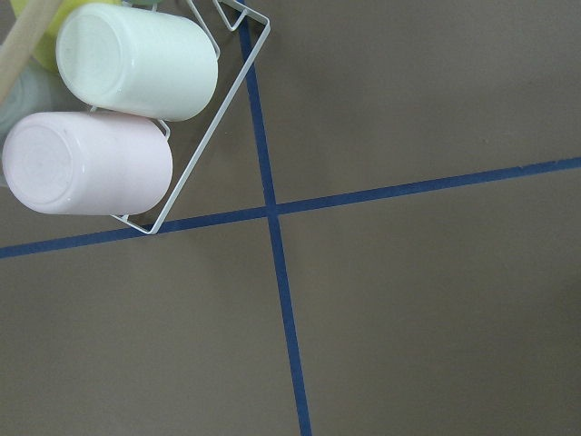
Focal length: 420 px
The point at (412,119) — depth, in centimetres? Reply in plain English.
The point at (412,119) appears at a camera distance of 39.6 cm.
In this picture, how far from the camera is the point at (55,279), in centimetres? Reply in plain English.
Measured from the camera, the point at (55,279) is 39.5 cm away.
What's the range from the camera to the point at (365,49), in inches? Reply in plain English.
Along the camera's viewing axis, the point at (365,49) is 15.7 in out.
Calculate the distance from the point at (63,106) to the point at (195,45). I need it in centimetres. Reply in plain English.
The direct distance between the point at (63,106) and the point at (195,45) works out to 9.6 cm.
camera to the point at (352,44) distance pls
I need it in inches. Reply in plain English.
The point at (352,44) lies at roughly 15.8 in from the camera.
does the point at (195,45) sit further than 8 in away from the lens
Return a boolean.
True
